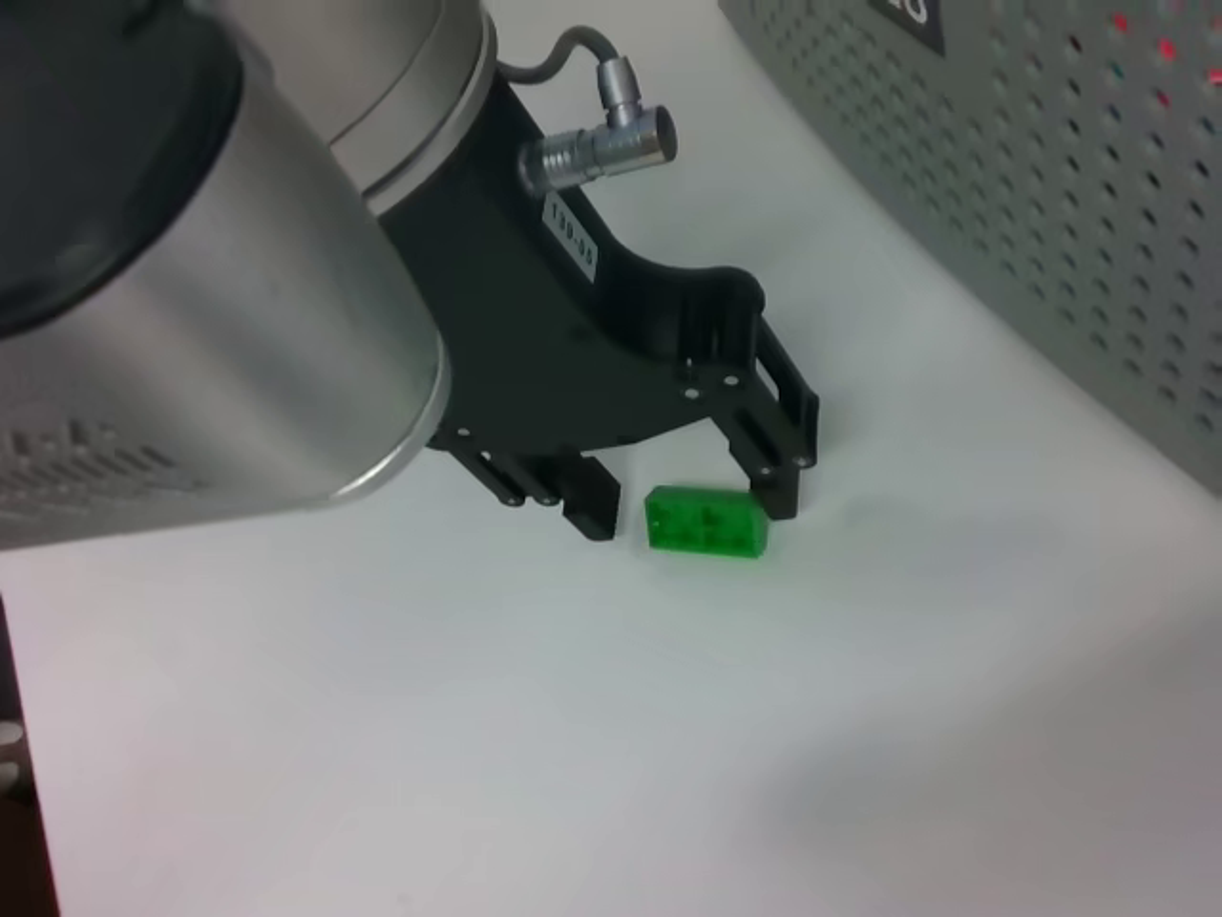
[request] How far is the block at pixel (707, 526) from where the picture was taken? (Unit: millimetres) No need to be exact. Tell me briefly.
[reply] Estimated at 315 mm.
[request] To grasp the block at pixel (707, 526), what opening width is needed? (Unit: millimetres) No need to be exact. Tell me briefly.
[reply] It measures about 18 mm.
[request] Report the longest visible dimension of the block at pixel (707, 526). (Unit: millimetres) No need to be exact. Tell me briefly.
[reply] Around 34 mm, longest side.
